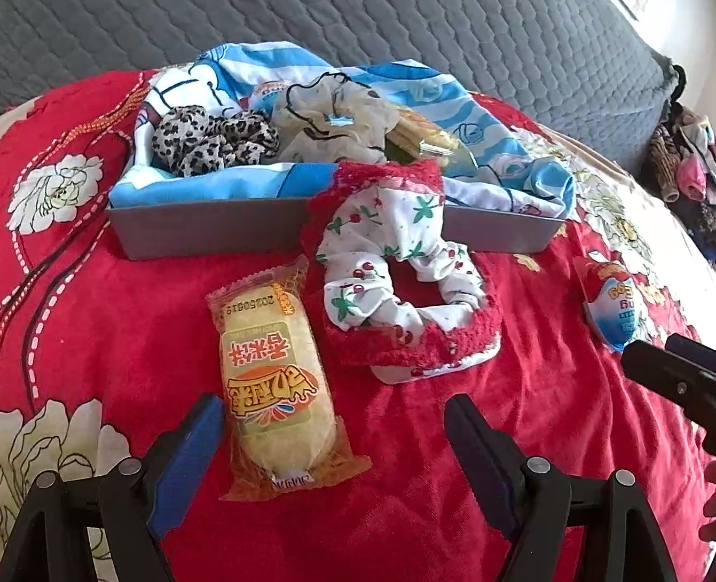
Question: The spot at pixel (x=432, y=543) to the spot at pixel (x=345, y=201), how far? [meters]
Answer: The spot at pixel (x=432, y=543) and the spot at pixel (x=345, y=201) are 0.154 metres apart.

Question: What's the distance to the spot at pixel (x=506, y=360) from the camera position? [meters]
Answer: The estimated depth of the spot at pixel (x=506, y=360) from the camera is 0.162 metres.

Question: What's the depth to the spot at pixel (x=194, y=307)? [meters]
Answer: The distance between the lens and the spot at pixel (x=194, y=307) is 0.149 metres.

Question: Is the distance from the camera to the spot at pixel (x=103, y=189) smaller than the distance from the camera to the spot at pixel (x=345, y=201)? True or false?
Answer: false

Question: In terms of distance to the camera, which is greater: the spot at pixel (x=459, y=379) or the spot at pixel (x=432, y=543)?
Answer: From the camera's viewpoint, the farther of the spot at pixel (x=459, y=379) and the spot at pixel (x=432, y=543) is the spot at pixel (x=459, y=379).

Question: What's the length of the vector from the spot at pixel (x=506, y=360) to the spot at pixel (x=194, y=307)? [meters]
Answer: Going straight from the spot at pixel (x=506, y=360) to the spot at pixel (x=194, y=307) covers 0.164 metres.

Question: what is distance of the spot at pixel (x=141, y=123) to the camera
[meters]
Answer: Measured from the camera, the spot at pixel (x=141, y=123) is 0.164 metres away.

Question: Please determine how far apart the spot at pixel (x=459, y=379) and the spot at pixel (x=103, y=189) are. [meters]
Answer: In the real scene, the spot at pixel (x=459, y=379) and the spot at pixel (x=103, y=189) are separated by 0.260 metres, point to point.

